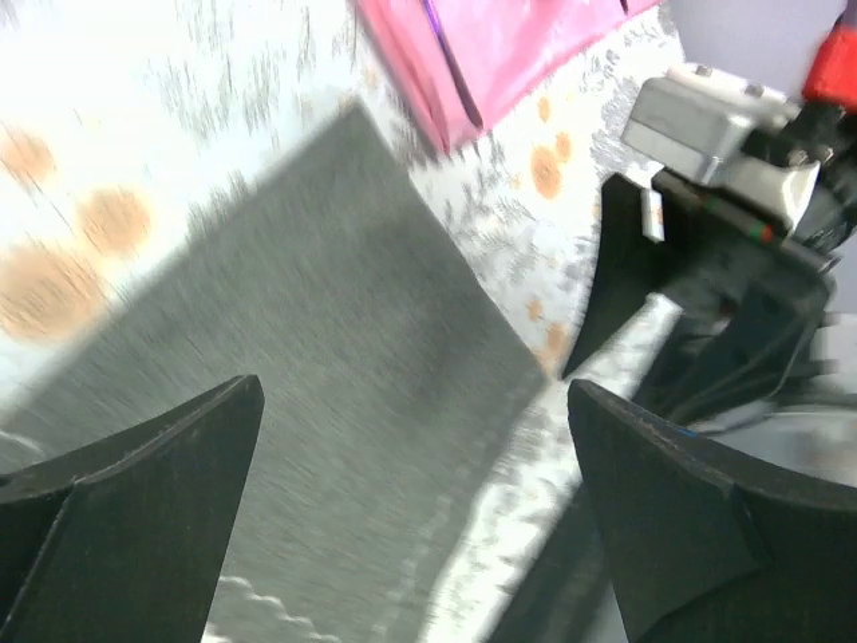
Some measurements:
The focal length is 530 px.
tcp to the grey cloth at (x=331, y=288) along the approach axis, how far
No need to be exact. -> 12 cm.
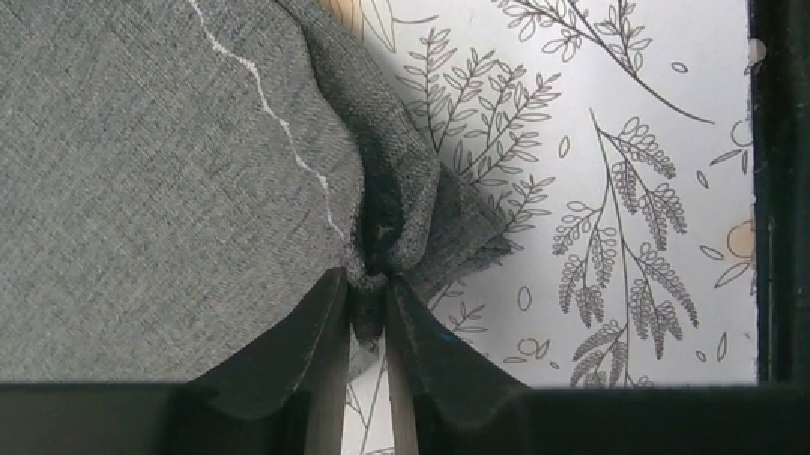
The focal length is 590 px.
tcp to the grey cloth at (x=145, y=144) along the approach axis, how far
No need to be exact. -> 5 cm.
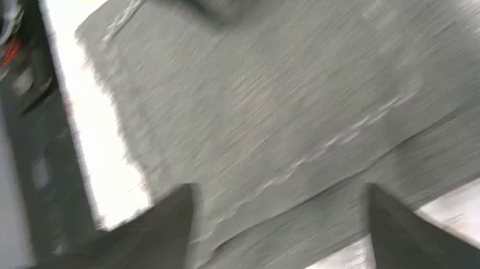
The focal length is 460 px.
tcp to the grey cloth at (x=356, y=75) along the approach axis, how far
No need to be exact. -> 10 cm.
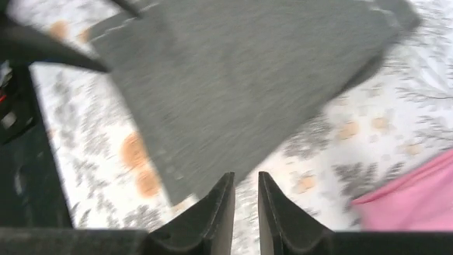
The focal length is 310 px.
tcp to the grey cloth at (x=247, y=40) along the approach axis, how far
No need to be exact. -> 19 cm.
